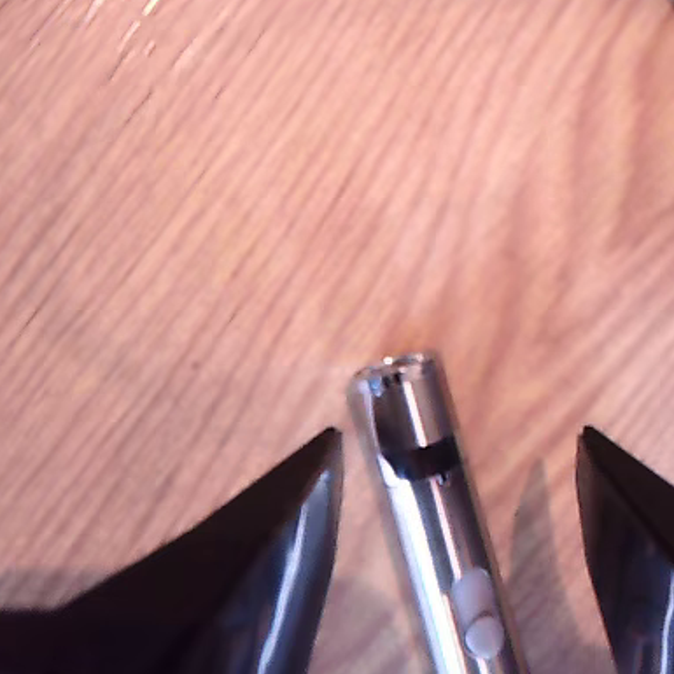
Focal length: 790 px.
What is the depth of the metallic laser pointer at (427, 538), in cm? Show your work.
Actual size ~ 1.6 cm
Edges: (397, 547), (481, 523)
Size in the image = sqrt((481 - 397)**2 + (547 - 523)**2) = 87 px
Distance from the camera = focal length * actual size / size in the image = 790 * 1.6 / 87 = 14.5 cm
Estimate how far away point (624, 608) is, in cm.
10.7
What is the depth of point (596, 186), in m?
0.166
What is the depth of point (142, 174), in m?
0.139
